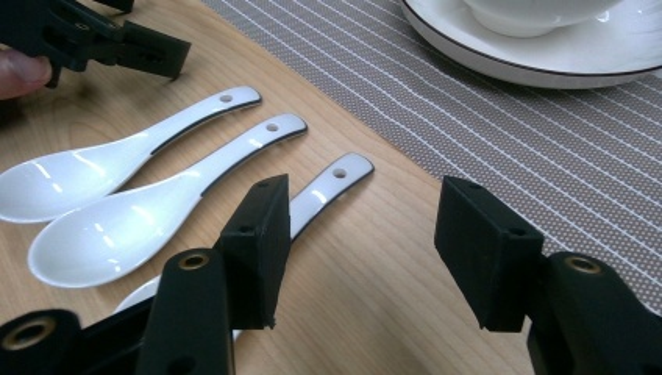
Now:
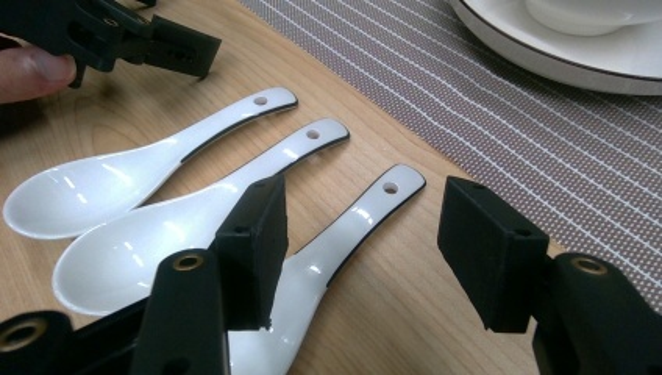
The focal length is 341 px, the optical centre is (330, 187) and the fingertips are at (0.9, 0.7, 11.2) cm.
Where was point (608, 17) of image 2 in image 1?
[541, 20]
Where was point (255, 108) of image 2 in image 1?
[221, 105]
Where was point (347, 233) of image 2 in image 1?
[298, 212]
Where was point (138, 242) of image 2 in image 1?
[108, 225]
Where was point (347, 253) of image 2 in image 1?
[299, 231]
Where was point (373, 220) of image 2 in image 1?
[323, 202]
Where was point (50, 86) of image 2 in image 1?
[27, 86]
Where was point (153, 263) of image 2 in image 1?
[123, 243]
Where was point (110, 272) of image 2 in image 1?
[82, 251]
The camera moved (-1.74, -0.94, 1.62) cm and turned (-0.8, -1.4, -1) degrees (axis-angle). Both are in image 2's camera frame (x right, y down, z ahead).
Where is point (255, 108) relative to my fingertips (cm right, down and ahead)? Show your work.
In image 1: (221, 105)
Lens distortion: small
Corrected for the turn = (221, 105) rotated by (0.8, 1.4, 1) degrees = (231, 99)
Parallax in x = 231 − 255 = -24 px
Pixels from centre = 231 − 330 = -99 px
Depth = (focal length × move right − pixels from centre × move ahead) ÷ parallax = (341 × (-1.74) − (-99) × 1.62) ÷ (-24) = (-593.34 − (-160.38)) ÷ (-24) = -432.96 ÷ (-24) = 18.0 cm
Right of the camera = (x − centre x) × depth ÷ focal length = (255 − 330) × 18.0 ÷ 341 = -4.0 cm
Down from the camera = (y − centre y) × depth ÷ focal length = (108 − 187) × 18.0 ÷ 341 = -4.2 cm
Offset = (right, down, depth) − fingertips = (-4.0, -4.2, 18.0) − (0.9, 0.7, 11.2) = (-4.9, -4.9, 6.8) cm
Between the fingers? no
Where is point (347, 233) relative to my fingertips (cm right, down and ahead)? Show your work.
In image 1: (298, 212)
Lens distortion: small
Corrected for the turn = (298, 212) rotated by (0.8, 1.4, 1) degrees = (306, 207)
Parallax in x = 306 − 347 = -41 px
Pixels from centre = 306 − 330 = -24 px
Depth = (focal length × move right − pixels from centre × move ahead) ÷ parallax = (341 × (-1.74) − (-24) × 1.62) ÷ (-41) = (-593.34 − (-38.88)) ÷ (-41) = -554.46 ÷ (-41) = 13.5 cm
Right of the camera = (x − centre x) × depth ÷ focal length = (347 − 330) × 13.5 ÷ 341 = 0.7 cm
Down from the camera = (y − centre y) × depth ÷ focal length = (233 − 187) × 13.5 ÷ 341 = 1.8 cm
Offset = (right, down, depth) − fingertips = (0.7, 1.8, 13.5) − (0.9, 0.7, 11.2) = (-0.2, 1.1, 2.3) cm
Between the fingers? no
